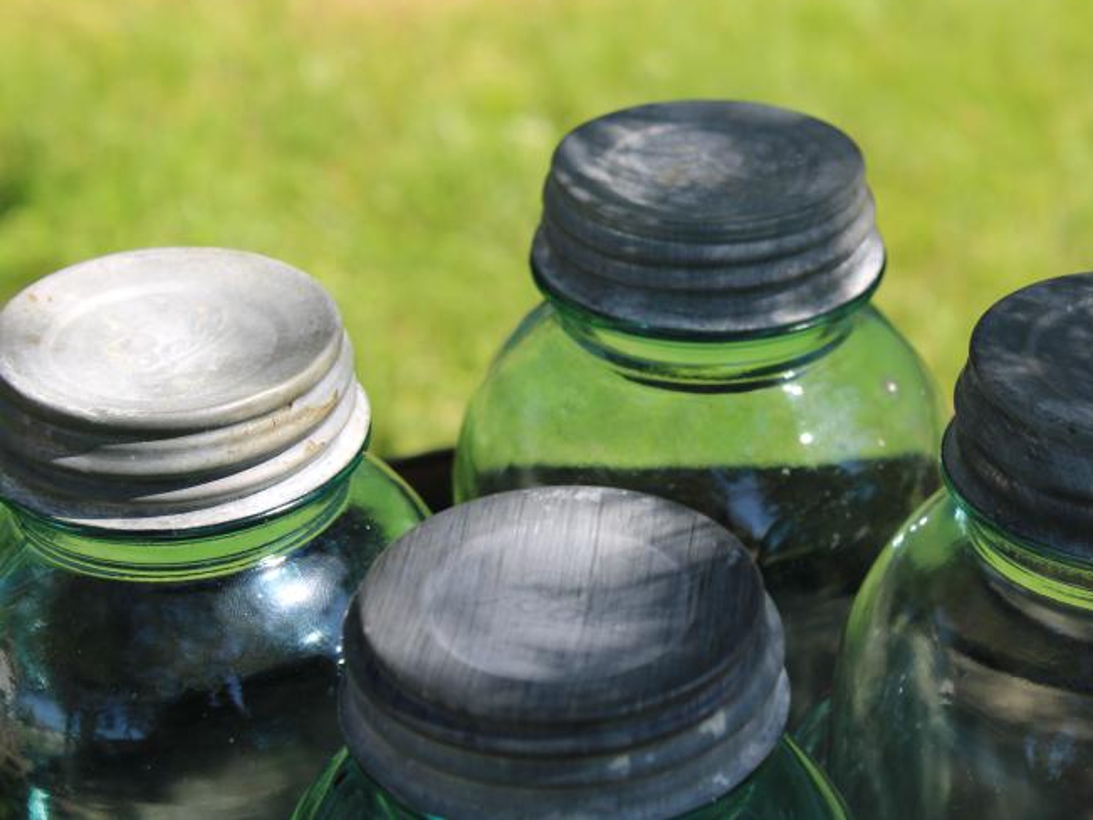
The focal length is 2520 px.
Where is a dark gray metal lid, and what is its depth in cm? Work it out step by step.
Location: (563, 659)
Edge pixels: (348, 666), (781, 652)
Size in the image = √((781 - 348)² + (666 - 652)²) = 433 px
Physical size ≈ 6.8 cm
Distance from the camera = focal length · physical size / size in the image = 2520 · 6.8 / 433 = 39.6 cm
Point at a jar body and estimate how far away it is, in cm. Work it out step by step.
Location: (742, 802)
Edge pixels: (304, 797), (838, 797)
Size in the image = 838 - 304 = 534 px
Physical size ≈ 9.2 cm
Distance from the camera = focal length · physical size / size in the image = 2520 · 9.2 / 534 = 43.4 cm
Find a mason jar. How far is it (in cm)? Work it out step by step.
Location: (717, 348)
Edge pixels: (606, 116), (828, 686)
Size in the image = √((828 - 606)² + (686 - 116)²) = 612 px
Physical size ≈ 13.1 cm
Distance from the camera = focal length · physical size / size in the image = 2520 · 13.1 / 612 = 53.9 cm
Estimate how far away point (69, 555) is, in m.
0.473
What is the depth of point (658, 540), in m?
0.419
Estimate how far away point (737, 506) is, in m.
0.545
